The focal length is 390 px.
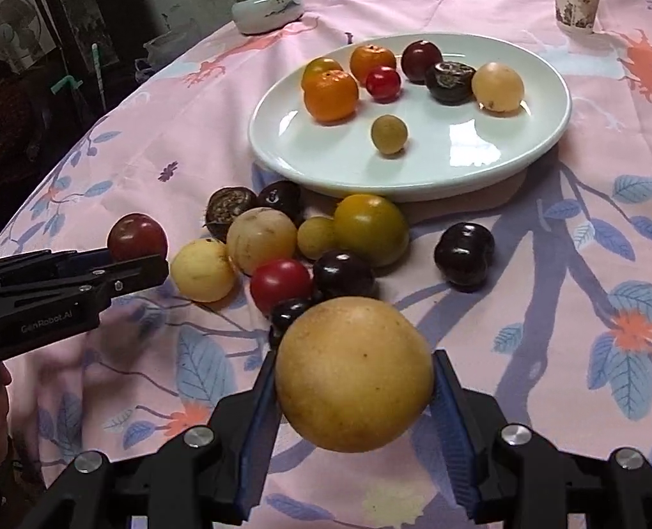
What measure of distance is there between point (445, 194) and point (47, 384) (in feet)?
0.930

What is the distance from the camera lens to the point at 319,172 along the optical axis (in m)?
0.279

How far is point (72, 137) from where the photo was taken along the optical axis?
1.696 m

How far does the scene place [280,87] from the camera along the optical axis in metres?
0.339

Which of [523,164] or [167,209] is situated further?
[167,209]

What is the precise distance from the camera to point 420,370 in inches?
4.12

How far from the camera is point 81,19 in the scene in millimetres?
1296

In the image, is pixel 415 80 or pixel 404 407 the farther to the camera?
pixel 415 80

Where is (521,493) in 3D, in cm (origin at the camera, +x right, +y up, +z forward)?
(3.5, -4.3, 5.8)

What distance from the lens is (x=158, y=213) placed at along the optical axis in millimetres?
318

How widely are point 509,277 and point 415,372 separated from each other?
0.115 m

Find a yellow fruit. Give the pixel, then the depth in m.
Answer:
[355, 374], 0.098 m

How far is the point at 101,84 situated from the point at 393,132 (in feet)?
6.016

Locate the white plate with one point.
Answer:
(466,164)

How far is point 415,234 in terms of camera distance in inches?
8.88

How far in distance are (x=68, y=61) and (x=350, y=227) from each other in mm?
2148

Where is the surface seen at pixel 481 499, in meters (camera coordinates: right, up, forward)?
(0.029, -0.046, 0.062)

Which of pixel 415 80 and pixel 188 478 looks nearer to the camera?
pixel 188 478

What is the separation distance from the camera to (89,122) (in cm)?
167.0
